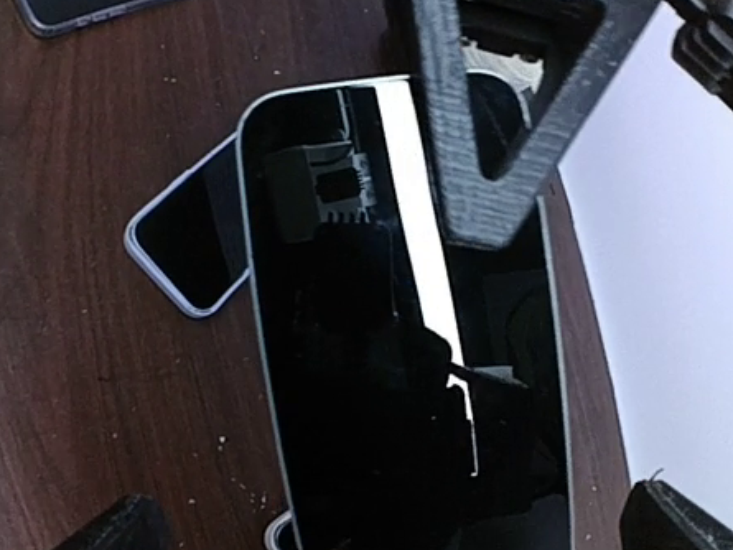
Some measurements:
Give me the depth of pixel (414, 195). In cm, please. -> 12.4 centimetres.
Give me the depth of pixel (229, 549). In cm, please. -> 31.7 centimetres.
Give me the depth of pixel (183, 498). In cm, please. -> 30.7 centimetres.
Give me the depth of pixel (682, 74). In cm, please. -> 57.8 centimetres.
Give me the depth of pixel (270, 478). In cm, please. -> 34.7 centimetres.
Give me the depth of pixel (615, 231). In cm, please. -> 67.3 centimetres.
